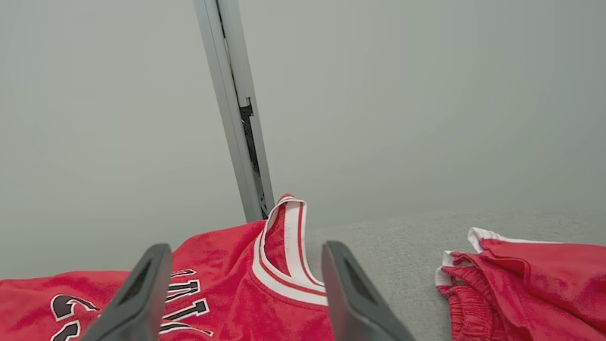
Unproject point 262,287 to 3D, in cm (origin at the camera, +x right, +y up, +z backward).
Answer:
(-3.2, -9.2, -28.7)

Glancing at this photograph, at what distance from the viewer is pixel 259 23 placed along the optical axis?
65.8cm

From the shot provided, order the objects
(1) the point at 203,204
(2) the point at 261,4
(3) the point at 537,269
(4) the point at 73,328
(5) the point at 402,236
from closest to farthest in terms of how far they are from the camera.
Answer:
(3) the point at 537,269
(4) the point at 73,328
(5) the point at 402,236
(2) the point at 261,4
(1) the point at 203,204

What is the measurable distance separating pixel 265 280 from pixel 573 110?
0.69m

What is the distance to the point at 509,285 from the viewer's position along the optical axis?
0.813 ft

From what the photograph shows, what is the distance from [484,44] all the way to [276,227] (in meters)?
0.53

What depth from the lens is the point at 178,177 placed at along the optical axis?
2.351ft

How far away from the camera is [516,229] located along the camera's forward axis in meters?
0.42

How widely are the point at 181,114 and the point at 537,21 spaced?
1.997 feet

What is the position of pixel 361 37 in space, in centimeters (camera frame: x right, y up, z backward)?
(9.2, 21.9, -67.8)

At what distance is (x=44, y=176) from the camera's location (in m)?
0.69

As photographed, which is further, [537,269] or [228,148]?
[228,148]

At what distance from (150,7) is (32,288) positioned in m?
0.49

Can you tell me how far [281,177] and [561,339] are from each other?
57.0 cm

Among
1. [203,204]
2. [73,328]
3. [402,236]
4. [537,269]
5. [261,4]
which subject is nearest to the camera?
[537,269]

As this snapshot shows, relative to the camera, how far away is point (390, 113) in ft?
2.36

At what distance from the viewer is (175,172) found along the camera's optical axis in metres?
0.71

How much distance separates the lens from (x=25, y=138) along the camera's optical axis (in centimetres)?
66.7

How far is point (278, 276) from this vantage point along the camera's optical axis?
28.6 cm

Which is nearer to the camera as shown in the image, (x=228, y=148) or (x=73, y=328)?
(x=73, y=328)

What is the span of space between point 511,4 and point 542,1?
0.05 m

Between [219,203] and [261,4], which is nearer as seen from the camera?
[261,4]

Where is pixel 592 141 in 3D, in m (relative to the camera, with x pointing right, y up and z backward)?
(0.513, 0.048, -0.757)
